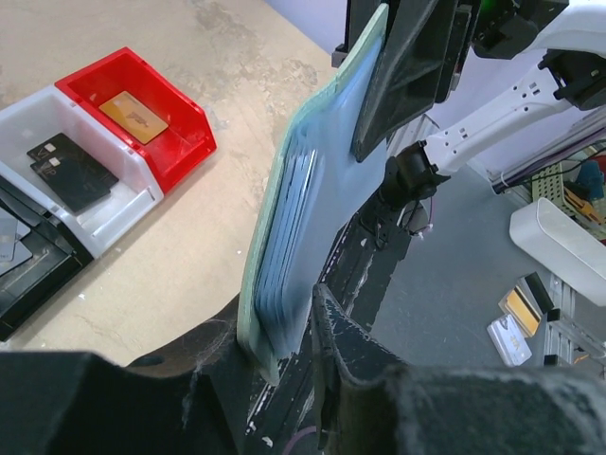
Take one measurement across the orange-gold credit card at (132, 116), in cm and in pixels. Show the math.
True span ≈ 8.6 cm
Opposite edges: (111, 99), (156, 135)
Span in the image = sqrt((156 - 111)^2 + (135 - 99)^2) = 58 px
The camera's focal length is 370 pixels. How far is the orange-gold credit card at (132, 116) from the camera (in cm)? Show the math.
Depth = focal length * true span / span in the image = 370 * 8.6 / 58 = 54.9 cm
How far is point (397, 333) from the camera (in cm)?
62.3
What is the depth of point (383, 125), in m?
0.184
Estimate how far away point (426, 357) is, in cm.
63.1
